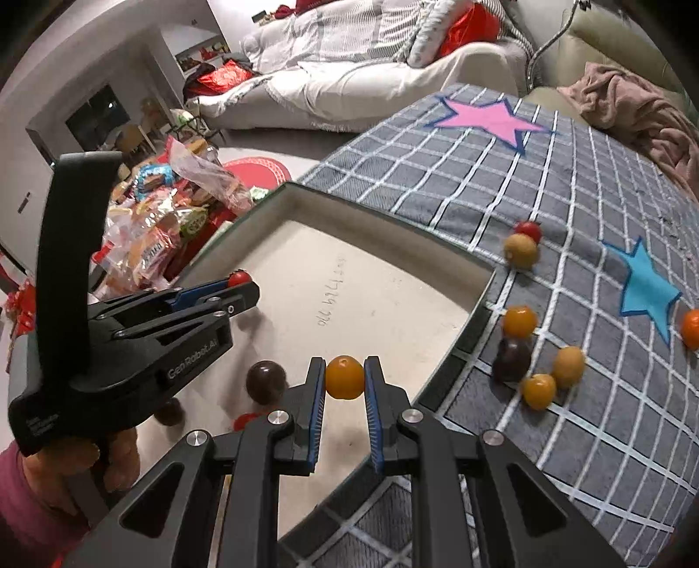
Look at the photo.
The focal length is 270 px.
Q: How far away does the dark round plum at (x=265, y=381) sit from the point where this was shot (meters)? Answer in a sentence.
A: By my estimate, the dark round plum at (x=265, y=381) is 0.152m from the camera.
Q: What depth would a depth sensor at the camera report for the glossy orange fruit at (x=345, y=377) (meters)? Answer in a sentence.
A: The distance from the camera to the glossy orange fruit at (x=345, y=377) comes out to 0.109m.
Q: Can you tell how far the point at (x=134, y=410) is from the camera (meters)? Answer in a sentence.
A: The distance from the camera to the point at (x=134, y=410) comes out to 0.071m.
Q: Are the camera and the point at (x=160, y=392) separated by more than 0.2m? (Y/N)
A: N.
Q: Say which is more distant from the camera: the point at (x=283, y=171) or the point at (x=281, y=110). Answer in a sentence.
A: Between the point at (x=283, y=171) and the point at (x=281, y=110), the one lying at greater depth is the point at (x=281, y=110).
